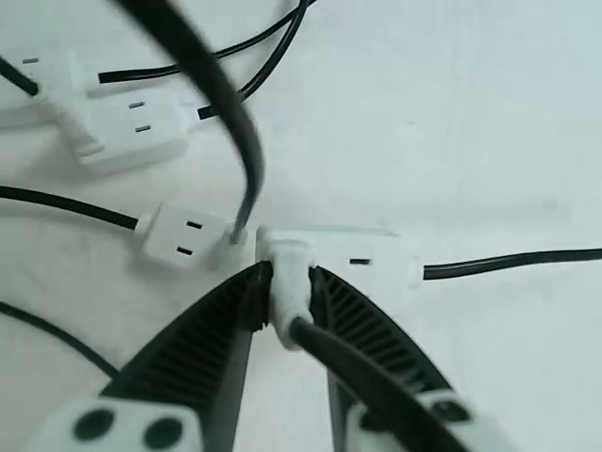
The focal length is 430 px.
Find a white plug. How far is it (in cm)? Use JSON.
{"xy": [182, 237], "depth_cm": 18.6}
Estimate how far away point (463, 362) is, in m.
0.21
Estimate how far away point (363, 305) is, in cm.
11.2
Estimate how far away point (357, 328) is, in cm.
10.3
